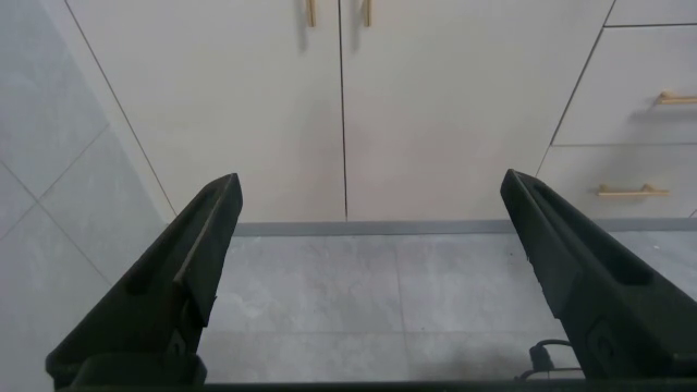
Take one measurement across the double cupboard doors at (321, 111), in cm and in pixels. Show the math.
Real size ≈ 81.0 cm
Edge pixels: (124, 111), (562, 111)
Apparent size = 562 - 124 = 438 px
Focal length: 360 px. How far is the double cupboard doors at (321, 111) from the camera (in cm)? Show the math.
Depth = focal length · real size / apparent size = 360 · 81.0 / 438 = 66.6 cm
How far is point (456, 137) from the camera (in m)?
0.705
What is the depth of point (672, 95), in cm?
65.2
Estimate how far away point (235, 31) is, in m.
0.554
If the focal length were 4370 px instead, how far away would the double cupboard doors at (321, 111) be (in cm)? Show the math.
Depth = focal length · real size / apparent size = 4370 · 81.0 / 438 = 808.2 cm
